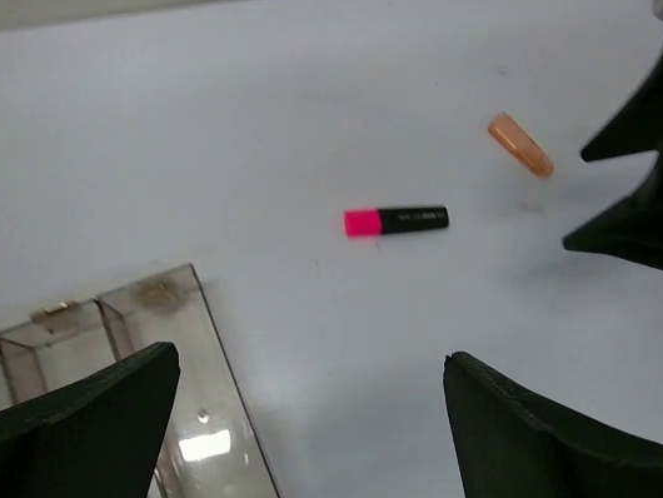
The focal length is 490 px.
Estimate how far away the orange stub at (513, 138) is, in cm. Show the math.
Real size ≈ 8.7 cm
Edges: (493, 118), (550, 174)
Apparent size = √((550 − 493)² + (174 − 118)²) = 80 px
Distance = focal length × real size / apparent size = 490 × 8.7 / 80 = 53.3 cm
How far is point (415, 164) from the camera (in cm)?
51.8
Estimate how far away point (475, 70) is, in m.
0.556
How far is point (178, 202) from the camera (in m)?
0.478
